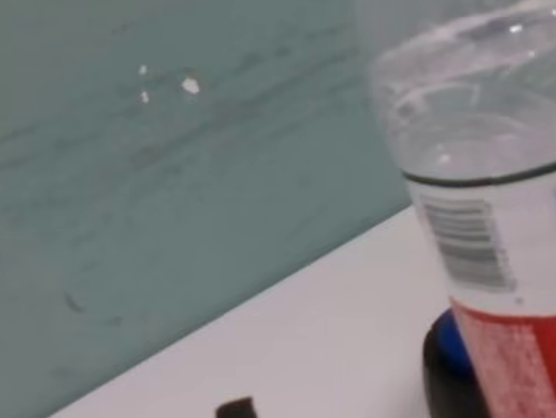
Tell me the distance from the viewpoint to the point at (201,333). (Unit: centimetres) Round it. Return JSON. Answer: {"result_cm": 51}
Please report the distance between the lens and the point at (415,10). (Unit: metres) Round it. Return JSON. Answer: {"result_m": 0.21}
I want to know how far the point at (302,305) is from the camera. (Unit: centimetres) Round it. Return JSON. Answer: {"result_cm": 49}
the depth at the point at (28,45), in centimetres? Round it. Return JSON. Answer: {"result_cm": 45}
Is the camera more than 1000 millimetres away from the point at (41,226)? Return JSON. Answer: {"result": false}
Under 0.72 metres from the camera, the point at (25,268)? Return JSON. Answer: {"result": true}
